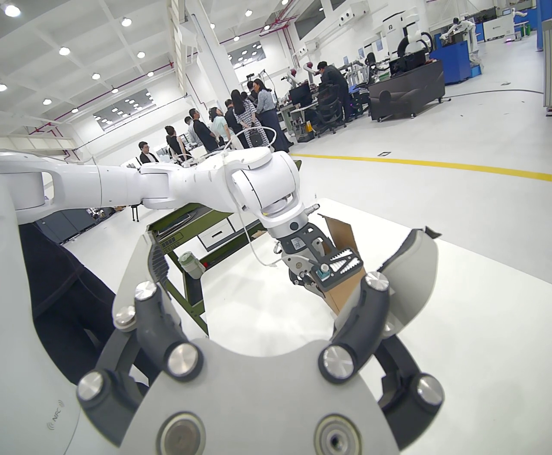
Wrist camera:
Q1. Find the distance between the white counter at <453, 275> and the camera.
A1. 0.390 m

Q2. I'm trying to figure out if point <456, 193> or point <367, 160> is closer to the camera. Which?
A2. point <456, 193>

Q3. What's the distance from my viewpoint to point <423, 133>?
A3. 2.572 m

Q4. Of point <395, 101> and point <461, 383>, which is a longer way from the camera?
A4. point <395, 101>

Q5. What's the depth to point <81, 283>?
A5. 0.683 m

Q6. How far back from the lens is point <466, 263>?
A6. 0.394 m

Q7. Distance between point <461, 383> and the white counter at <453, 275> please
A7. 0.199 m

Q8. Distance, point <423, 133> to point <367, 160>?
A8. 0.865 m

